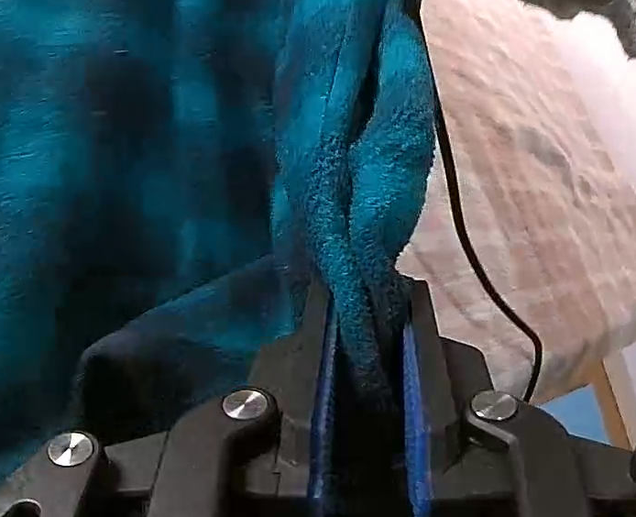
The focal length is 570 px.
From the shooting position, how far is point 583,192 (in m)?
0.478

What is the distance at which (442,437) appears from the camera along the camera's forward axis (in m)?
0.076

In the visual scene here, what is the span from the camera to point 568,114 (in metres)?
0.545

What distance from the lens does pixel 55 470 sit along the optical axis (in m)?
0.067

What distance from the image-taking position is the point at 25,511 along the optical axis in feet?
0.202

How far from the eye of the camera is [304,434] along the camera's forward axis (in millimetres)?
78

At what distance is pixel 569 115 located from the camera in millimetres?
542

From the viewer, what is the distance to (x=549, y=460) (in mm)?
68

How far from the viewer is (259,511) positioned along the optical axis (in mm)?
72
